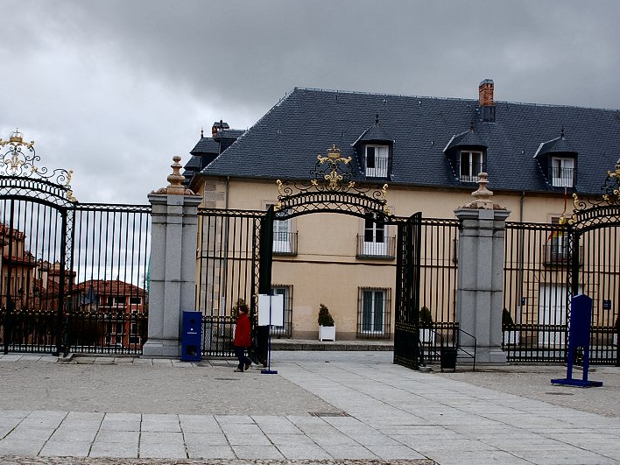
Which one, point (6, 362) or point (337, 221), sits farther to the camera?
point (337, 221)

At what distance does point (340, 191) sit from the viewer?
18201 millimetres

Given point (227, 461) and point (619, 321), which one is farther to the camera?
point (619, 321)

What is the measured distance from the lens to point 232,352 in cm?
1853

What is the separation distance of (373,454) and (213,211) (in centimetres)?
1056

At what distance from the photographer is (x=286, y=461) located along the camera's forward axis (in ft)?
25.3

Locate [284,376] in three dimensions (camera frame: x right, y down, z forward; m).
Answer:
(-0.49, 2.71, 15.77)

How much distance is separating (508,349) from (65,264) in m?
9.88

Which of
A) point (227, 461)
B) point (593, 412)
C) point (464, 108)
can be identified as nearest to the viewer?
point (227, 461)

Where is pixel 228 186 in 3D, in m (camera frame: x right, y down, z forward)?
(-3.26, -1.85, 33.22)

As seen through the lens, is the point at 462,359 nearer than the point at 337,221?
Yes

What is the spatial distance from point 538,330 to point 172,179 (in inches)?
351

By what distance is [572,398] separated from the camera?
13411mm

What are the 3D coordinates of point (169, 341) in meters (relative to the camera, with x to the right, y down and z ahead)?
(-2.97, 2.29, 17.63)

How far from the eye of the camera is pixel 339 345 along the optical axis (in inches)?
1151

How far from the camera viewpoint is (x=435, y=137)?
37.9 metres

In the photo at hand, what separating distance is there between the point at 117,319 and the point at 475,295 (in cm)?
771

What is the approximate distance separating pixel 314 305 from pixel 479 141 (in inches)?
405

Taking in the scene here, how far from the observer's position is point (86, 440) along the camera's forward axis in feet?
27.0

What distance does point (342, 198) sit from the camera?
20281mm

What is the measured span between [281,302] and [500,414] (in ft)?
19.1

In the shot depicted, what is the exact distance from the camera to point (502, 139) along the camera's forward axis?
38.7 metres

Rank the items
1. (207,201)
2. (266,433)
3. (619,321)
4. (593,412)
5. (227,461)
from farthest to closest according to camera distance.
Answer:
(207,201)
(619,321)
(593,412)
(266,433)
(227,461)
